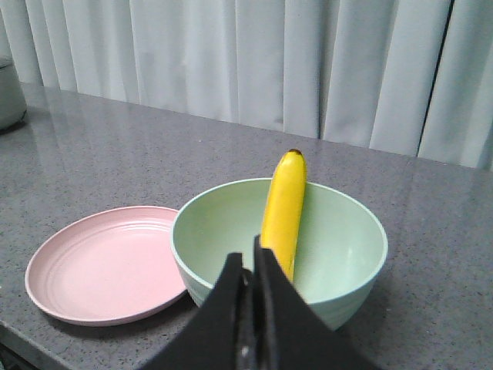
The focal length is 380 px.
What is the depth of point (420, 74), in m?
0.677
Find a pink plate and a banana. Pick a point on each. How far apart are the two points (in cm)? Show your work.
Pink plate: pixel (105, 271), depth ≈ 43.9 cm
Banana: pixel (286, 192), depth ≈ 39.6 cm
Difference in the image plane ≈ 22.5 cm
Depth difference = 43.9 - 39.6 = 4.3 cm
Straight-line distance = √(difference in the image plane² + depth difference²) = √(22.5² + 4.3²) = 22.9 cm
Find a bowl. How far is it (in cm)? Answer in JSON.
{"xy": [341, 252], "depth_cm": 40.7}
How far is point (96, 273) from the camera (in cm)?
43.6
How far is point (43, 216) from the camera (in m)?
0.550
